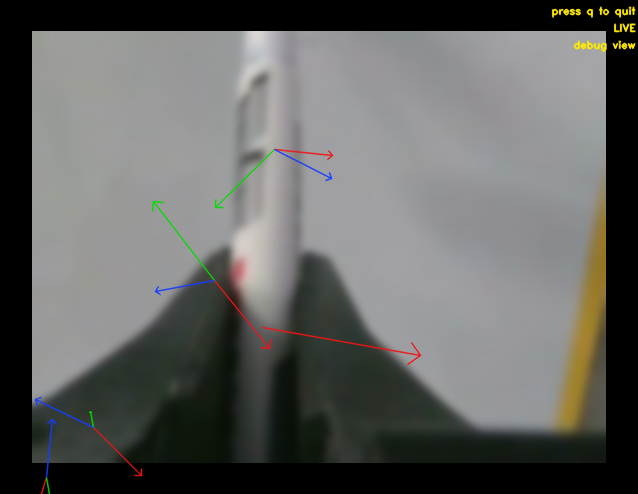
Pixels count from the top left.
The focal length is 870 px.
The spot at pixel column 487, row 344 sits 23.2 centimetres from the camera.
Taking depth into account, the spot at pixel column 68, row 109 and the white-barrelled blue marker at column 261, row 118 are 6.9 centimetres apart.
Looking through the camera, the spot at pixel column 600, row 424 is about 27.8 centimetres away.
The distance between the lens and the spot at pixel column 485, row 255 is 20.9 centimetres.
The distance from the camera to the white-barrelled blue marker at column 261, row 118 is 13.2 centimetres.
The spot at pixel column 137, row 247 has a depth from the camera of 21.0 centimetres.
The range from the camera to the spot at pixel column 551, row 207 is 19.8 centimetres.
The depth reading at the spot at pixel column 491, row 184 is 19.3 centimetres.
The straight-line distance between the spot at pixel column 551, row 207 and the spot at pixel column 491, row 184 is 1.6 centimetres.
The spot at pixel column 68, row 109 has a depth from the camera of 18.4 centimetres.
